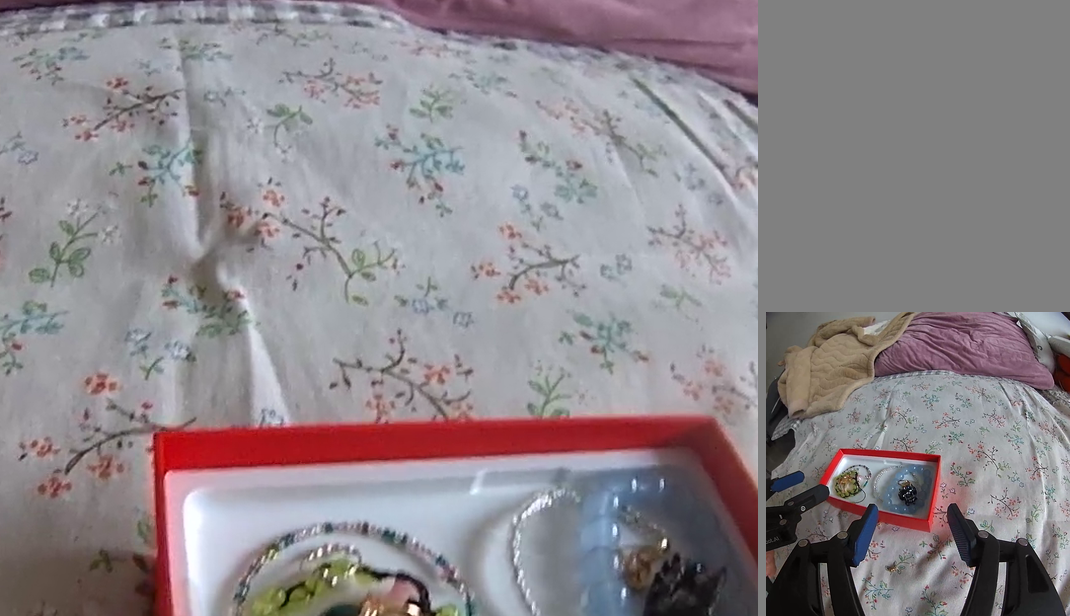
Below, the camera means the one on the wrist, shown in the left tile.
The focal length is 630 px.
What is the distance between the camera and the black charm at column 683, row 593?
18.6 cm
I want to know how far the black charm at column 683, row 593 is from the spot at column 134, row 261.
25.5 cm
How far back from the lens is the spot at column 246, row 15?
47.9 cm
Figure out whether the spot at column 134, row 261 or the spot at column 610, row 202 is nearer the camera.
the spot at column 134, row 261
What's the distance to the spot at column 459, row 37 from the camera position?
59.1 cm
does the camera sit more than 85 cm from the spot at column 365, row 185
no
How much distance separates the camera from the spot at column 501, row 35?
60.4 cm
How far from the spot at column 246, row 15 is the spot at column 501, row 35?
23.0 cm
